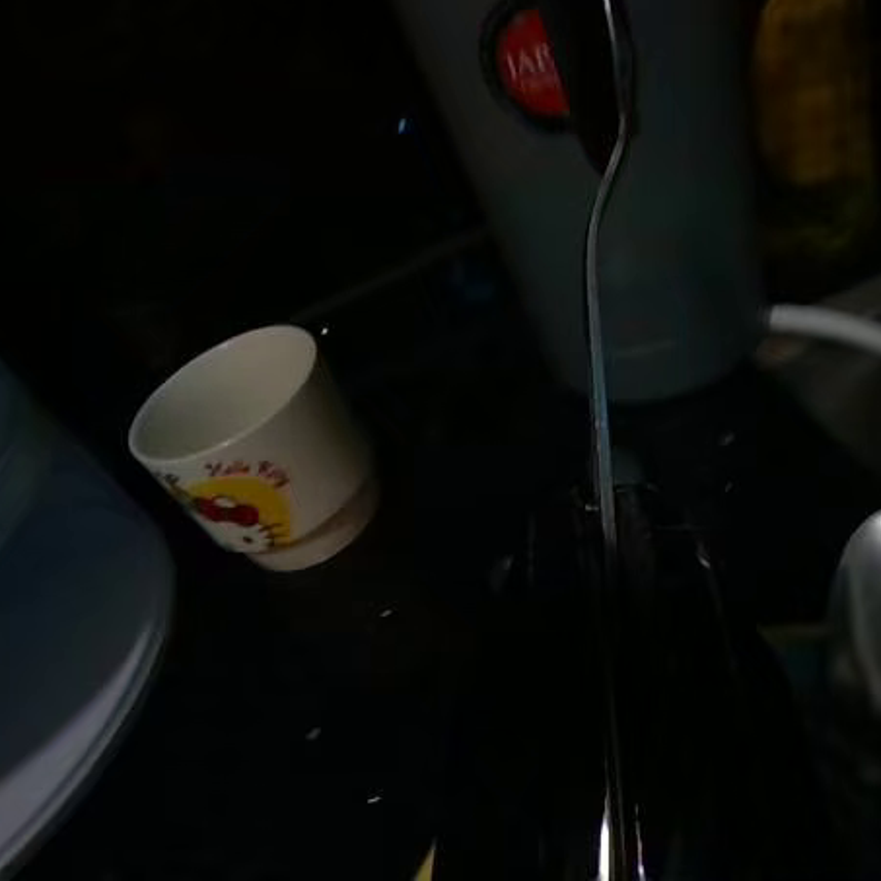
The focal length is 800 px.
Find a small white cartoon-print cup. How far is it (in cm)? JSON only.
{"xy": [255, 446], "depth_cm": 29.9}
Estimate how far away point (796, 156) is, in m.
0.381
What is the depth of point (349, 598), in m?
0.329
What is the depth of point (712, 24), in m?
0.269
